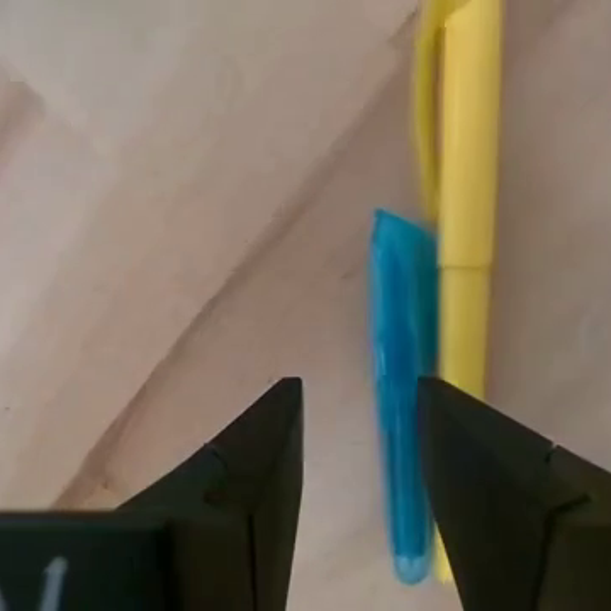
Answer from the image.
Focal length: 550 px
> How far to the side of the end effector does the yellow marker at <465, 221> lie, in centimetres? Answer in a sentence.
Taken left-right from the claw, the yellow marker at <465, 221> is located 2.2 cm to the right.
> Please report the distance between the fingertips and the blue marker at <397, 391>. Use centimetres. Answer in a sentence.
Right now, the blue marker at <397, 391> is 2.1 cm from the gripper tips.
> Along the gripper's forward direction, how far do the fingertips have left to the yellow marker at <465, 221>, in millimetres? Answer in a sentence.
Along the gripper's pointing direction, the yellow marker at <465, 221> lies ahead of the fingertips by 20 mm.
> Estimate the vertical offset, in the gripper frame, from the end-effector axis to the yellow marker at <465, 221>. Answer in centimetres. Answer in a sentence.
The up/down offset of the yellow marker at <465, 221> from the tool axis, in the tool frame, is 3.3 cm up.
